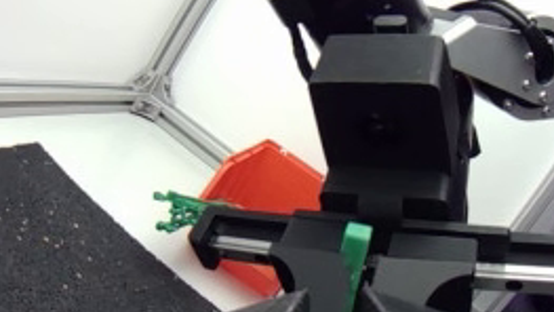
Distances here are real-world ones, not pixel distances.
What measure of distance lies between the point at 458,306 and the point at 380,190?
0.049 metres

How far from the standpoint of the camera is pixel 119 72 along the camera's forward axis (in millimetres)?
842

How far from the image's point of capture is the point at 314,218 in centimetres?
17.6

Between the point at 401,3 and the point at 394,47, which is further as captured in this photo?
the point at 401,3

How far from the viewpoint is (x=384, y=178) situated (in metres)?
0.167

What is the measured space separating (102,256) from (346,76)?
385mm

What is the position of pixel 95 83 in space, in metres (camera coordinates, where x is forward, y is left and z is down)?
(0.790, 0.319, -0.127)

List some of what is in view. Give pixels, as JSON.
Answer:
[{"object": "strap", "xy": [352, 258]}]

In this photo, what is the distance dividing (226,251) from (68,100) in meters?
0.601

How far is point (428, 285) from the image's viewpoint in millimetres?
137

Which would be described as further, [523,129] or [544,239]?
[523,129]

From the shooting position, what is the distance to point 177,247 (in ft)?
1.871

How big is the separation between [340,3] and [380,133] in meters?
0.080

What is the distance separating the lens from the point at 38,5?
576 millimetres

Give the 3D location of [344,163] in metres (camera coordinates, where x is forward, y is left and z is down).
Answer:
(0.172, -0.024, 0.003)

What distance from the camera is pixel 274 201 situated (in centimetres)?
73.8

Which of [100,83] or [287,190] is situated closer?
[287,190]

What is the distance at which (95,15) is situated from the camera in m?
0.695
